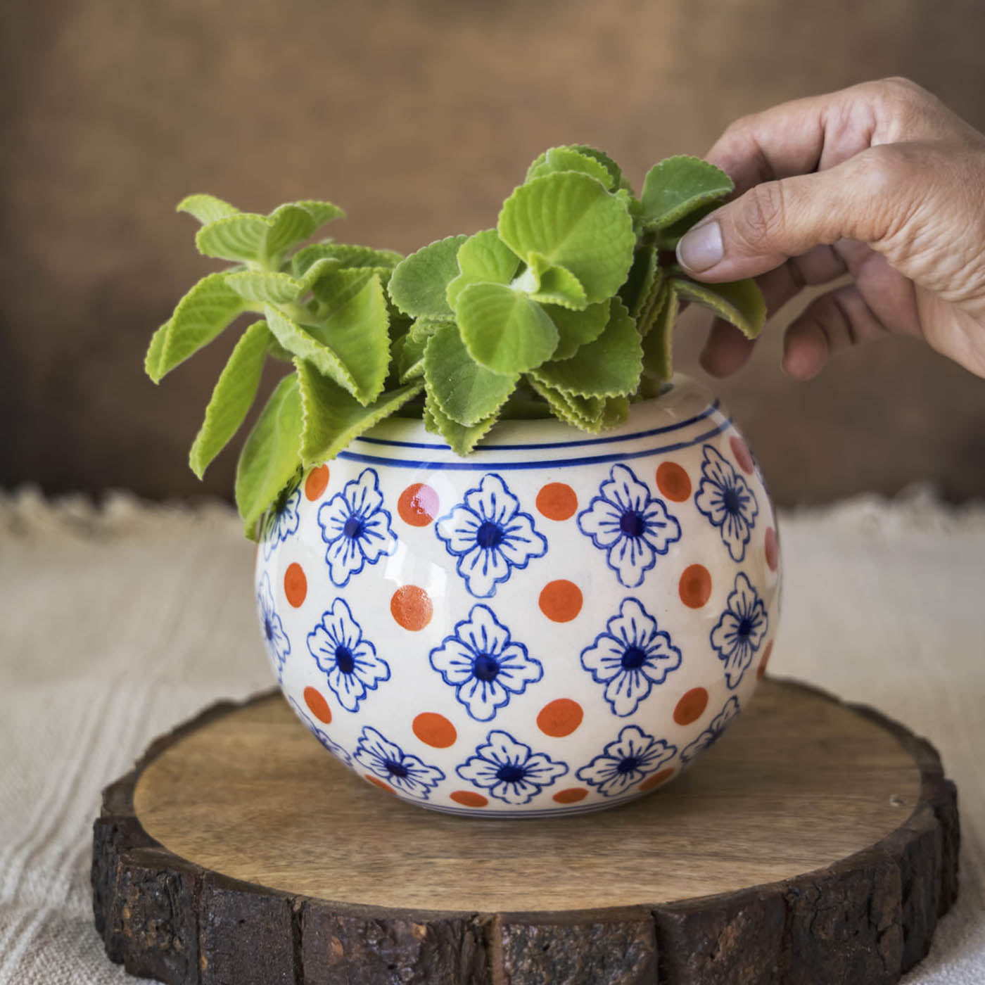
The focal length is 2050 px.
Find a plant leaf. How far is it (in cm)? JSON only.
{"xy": [269, 454], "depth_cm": 55.0}
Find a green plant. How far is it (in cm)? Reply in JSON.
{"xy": [446, 317], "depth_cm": 51.3}
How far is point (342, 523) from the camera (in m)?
0.526
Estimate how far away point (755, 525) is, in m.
0.540
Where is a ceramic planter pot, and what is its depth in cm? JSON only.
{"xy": [524, 605], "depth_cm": 50.7}
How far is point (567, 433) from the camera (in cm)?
51.8
